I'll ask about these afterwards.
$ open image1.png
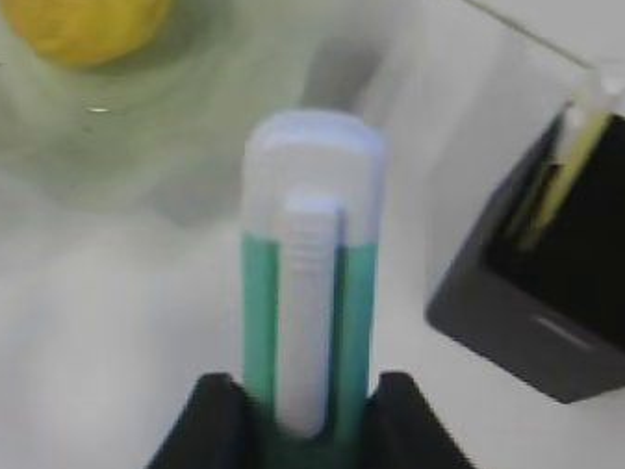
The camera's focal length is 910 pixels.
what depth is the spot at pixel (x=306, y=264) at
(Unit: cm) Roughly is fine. 10 centimeters
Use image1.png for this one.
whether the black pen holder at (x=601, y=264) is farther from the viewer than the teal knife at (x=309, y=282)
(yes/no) yes
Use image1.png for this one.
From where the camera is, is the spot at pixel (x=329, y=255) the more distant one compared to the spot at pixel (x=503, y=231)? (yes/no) no
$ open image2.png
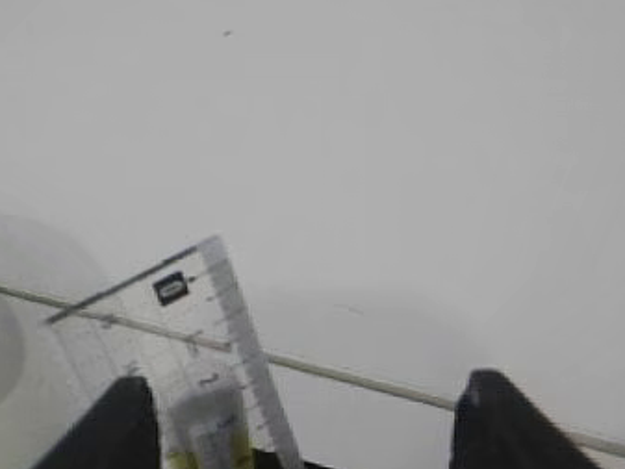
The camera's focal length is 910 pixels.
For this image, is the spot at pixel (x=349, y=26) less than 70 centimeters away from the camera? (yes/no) yes
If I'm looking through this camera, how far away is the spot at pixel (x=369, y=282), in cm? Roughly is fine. 33 centimeters
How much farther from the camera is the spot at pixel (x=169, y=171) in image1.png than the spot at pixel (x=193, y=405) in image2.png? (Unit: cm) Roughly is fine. 26 centimeters
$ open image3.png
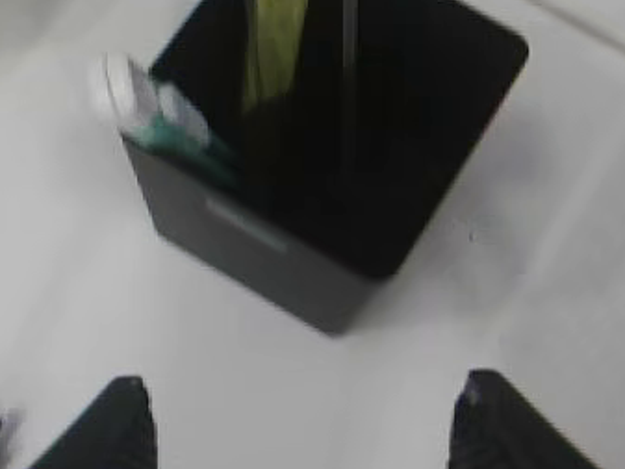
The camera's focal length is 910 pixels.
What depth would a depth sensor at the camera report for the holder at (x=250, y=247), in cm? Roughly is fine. 24 centimeters
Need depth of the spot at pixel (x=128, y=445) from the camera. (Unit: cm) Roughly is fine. 10 centimeters
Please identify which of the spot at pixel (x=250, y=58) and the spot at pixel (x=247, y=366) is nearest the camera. the spot at pixel (x=250, y=58)
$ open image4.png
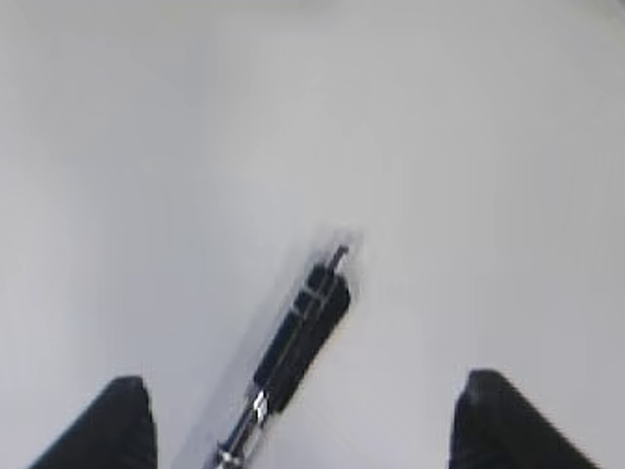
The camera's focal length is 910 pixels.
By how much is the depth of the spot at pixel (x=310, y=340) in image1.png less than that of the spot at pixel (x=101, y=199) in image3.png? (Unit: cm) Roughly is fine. 20 centimeters
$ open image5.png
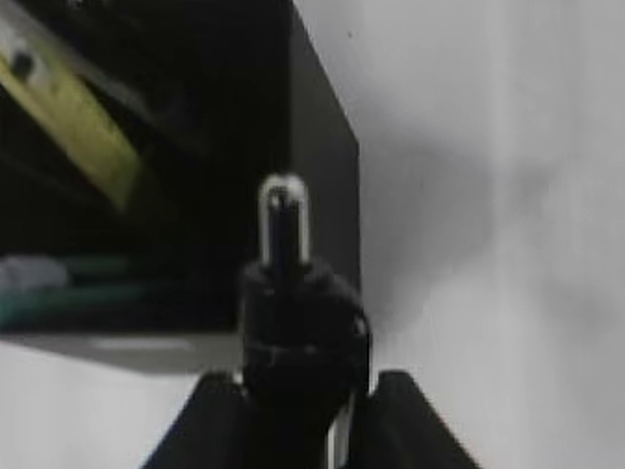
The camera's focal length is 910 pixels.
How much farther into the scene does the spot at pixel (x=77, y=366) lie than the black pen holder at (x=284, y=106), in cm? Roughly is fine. 11 centimeters
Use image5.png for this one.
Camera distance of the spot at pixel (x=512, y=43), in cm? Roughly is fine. 29 centimeters
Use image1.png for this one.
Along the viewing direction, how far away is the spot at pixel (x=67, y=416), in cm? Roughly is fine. 38 centimeters
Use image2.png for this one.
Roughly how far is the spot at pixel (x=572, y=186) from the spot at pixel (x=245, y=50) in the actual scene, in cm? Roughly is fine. 17 centimeters
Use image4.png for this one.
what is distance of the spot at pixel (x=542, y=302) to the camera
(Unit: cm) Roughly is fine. 29 centimeters
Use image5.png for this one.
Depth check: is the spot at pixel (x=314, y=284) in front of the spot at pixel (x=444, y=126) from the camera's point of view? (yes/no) yes
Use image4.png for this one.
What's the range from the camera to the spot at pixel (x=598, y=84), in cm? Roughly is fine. 28 centimeters
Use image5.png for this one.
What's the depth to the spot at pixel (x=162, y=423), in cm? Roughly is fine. 28 centimeters
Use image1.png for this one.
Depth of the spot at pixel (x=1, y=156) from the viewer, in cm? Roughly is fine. 38 centimeters
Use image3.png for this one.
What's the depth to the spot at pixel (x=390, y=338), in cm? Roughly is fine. 30 centimeters
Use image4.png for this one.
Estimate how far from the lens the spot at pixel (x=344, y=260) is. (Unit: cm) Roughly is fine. 29 centimeters
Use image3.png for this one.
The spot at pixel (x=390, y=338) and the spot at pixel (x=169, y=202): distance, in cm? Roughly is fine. 10 centimeters
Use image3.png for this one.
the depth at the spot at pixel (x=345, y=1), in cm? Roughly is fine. 22 centimeters
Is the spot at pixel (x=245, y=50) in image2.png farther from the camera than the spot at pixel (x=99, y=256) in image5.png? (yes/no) yes
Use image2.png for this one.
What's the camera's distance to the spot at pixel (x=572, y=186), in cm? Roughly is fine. 35 centimeters
